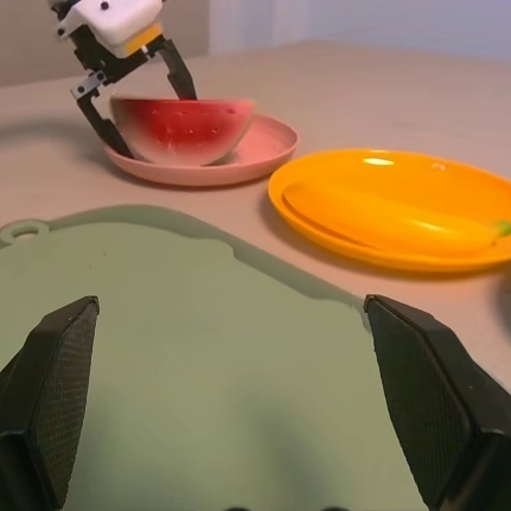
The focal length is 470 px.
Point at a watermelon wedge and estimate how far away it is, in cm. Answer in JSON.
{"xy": [179, 129], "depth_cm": 39.1}
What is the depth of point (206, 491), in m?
0.172
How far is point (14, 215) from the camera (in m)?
0.356
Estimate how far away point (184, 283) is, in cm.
27.9
